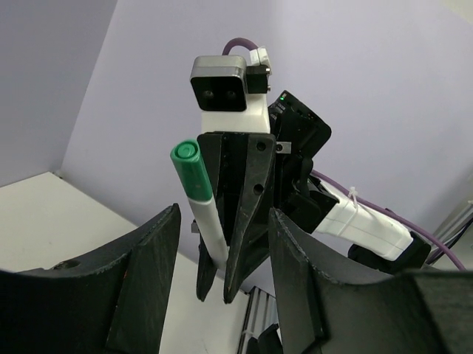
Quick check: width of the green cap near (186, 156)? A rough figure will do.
1 centimetre
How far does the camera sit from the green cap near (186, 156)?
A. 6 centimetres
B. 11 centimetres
B.
